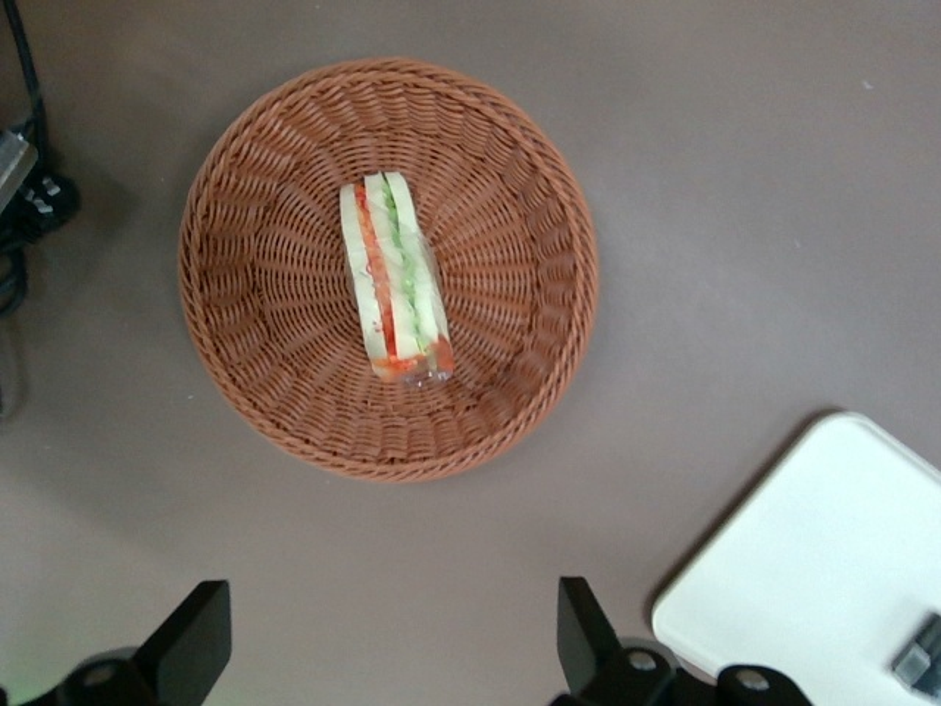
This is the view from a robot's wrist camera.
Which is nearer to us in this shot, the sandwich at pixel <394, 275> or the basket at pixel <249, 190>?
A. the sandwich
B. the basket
A. the sandwich

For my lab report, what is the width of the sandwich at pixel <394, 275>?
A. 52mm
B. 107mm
A. 52mm

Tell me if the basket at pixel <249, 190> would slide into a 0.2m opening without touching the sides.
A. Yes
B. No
B. No

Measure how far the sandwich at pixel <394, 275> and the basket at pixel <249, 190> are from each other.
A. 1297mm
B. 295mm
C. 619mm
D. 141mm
D. 141mm

